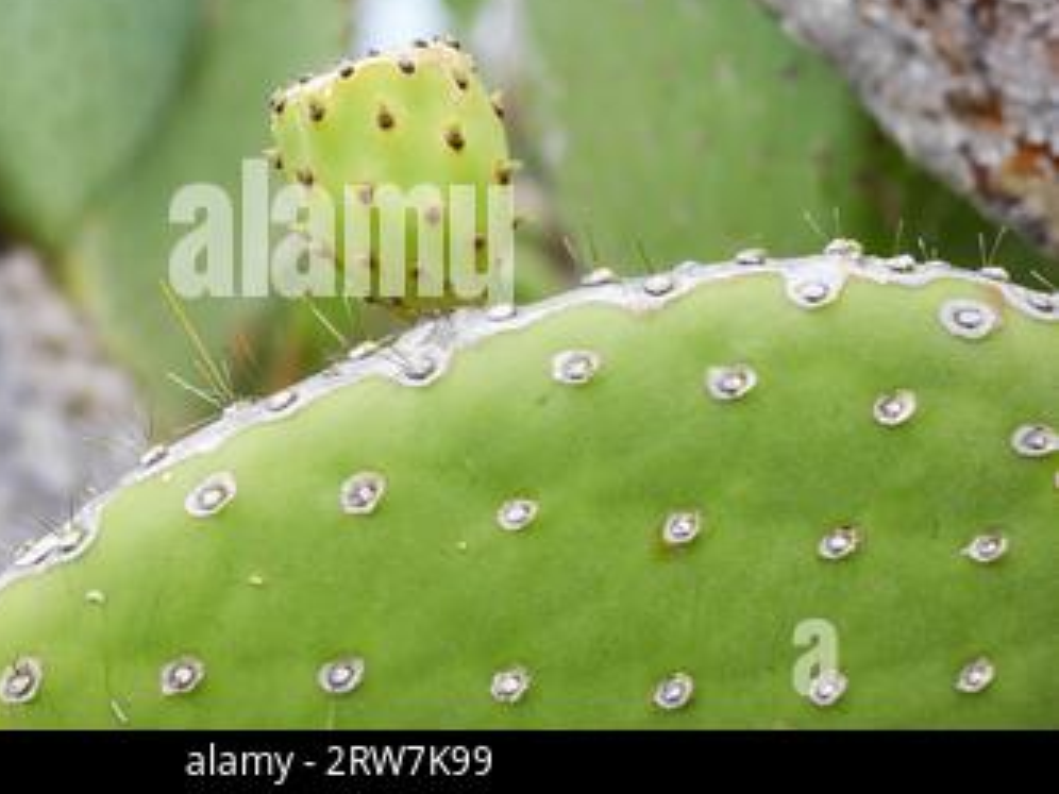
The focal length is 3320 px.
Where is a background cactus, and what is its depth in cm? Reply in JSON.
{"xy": [224, 103], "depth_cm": 133.3}
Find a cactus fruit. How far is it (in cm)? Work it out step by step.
Pixel: (400, 173)
Edges: (355, 62), (451, 304)
Apparent span = √((451 − 355)² + (304 − 62)²) = 260 px
True span ≈ 5.9 cm
Depth = focal length × true span ÷ apparent span = 3320 × 5.9 ÷ 260 = 75.3 cm
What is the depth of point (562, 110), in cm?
112.3
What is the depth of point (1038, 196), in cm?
84.3
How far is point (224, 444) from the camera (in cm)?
70.7
